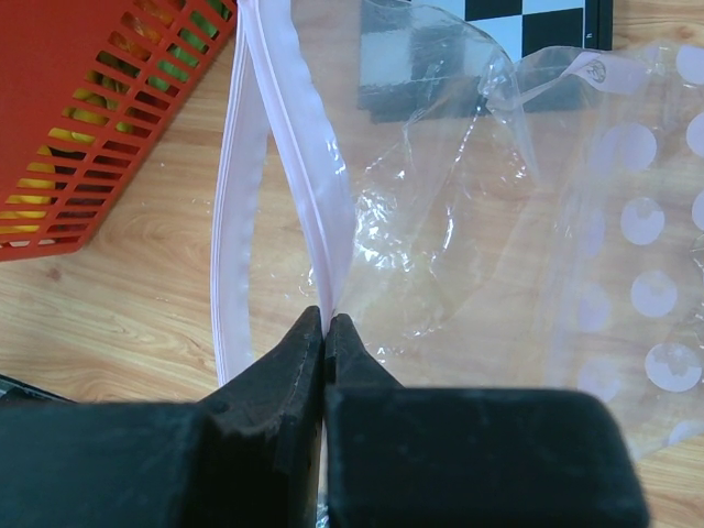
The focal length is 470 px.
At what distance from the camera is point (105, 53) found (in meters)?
0.314

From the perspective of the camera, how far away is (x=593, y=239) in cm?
31.5

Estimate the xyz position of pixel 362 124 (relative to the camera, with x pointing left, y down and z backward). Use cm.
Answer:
(-0.8, -10.4, -35.3)

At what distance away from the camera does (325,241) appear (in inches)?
4.84

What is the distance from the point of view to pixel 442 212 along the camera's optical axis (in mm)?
346

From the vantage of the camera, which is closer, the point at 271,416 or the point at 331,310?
the point at 271,416

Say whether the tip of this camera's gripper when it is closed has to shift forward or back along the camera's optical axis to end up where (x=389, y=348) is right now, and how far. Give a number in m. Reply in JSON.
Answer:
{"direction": "forward", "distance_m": 0.204}

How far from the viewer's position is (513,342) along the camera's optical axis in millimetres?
333

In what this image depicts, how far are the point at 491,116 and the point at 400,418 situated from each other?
1.086 ft

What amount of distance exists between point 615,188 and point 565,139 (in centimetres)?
4.6

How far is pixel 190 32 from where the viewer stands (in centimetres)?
35.8

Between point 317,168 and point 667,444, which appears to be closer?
point 317,168

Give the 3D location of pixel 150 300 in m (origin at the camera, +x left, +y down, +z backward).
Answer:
(0.183, 0.033, -0.425)

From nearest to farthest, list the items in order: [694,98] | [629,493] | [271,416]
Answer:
[629,493] → [271,416] → [694,98]

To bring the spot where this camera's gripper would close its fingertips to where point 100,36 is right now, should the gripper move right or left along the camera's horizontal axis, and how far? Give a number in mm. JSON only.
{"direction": "left", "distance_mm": 153}

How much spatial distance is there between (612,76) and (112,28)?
321 mm

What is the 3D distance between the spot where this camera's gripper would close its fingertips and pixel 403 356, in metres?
0.214

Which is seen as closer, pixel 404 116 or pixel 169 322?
pixel 404 116

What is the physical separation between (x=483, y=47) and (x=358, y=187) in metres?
0.127

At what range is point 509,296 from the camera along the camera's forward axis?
334 millimetres

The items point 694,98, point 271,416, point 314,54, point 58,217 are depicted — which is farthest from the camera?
point 58,217

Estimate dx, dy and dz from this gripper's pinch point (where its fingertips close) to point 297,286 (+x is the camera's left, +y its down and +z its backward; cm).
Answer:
(3.6, 0.1, -23.2)

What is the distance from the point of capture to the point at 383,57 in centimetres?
32.6

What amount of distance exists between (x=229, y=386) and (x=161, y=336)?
36.8 cm

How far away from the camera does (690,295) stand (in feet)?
0.969

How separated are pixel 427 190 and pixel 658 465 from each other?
0.236 meters

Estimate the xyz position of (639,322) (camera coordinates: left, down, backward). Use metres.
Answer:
(-0.185, 0.038, -0.304)
